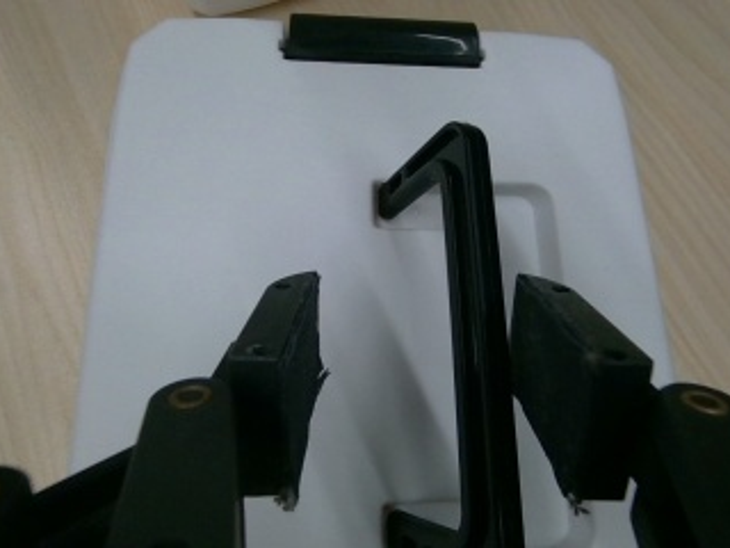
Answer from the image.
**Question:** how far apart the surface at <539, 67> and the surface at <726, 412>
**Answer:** 14.4 centimetres

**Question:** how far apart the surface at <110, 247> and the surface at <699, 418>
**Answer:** 14.7 centimetres

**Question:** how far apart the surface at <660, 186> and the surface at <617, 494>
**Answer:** 17.0 centimetres

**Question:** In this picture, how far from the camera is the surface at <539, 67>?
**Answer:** 17.5 centimetres

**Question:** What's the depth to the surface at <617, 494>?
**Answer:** 7.4 centimetres

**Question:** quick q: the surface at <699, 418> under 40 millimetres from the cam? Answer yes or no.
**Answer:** No

